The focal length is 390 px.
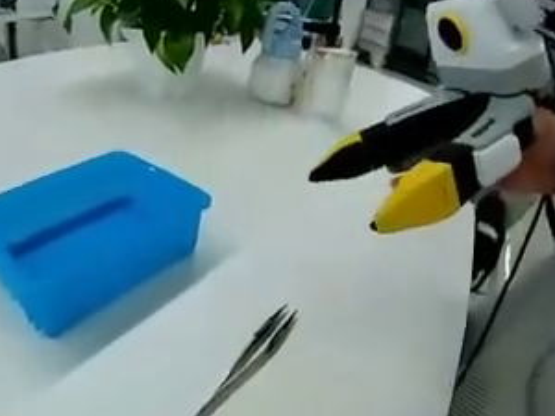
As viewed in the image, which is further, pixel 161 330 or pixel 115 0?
pixel 115 0

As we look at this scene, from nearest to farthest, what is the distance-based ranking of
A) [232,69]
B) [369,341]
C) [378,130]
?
[378,130] → [369,341] → [232,69]

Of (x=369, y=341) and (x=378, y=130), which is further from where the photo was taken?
(x=369, y=341)

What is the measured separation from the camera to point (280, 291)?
1.054 ft

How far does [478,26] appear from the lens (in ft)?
0.650

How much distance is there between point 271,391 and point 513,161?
0.671ft

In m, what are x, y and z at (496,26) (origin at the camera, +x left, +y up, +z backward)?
(-0.139, 0.110, -0.193)

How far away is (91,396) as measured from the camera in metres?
0.196

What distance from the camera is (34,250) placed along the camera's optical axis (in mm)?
278

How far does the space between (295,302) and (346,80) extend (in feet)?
1.744

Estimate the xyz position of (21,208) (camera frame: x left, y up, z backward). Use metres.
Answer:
(0.207, 0.003, -0.270)

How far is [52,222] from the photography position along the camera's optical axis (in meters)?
0.304

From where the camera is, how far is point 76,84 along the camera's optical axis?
692mm

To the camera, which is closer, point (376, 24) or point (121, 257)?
point (121, 257)

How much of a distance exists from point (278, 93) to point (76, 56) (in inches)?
23.67

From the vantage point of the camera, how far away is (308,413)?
0.229 metres

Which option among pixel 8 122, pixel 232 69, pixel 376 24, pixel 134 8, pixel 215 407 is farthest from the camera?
pixel 376 24

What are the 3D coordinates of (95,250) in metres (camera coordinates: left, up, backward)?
(0.151, -0.035, -0.299)

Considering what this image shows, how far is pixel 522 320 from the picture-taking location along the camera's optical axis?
1.060 feet

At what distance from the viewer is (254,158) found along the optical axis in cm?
53.3

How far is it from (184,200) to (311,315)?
0.473 feet

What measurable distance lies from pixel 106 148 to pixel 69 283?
0.298m

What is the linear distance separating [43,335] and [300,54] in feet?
2.296
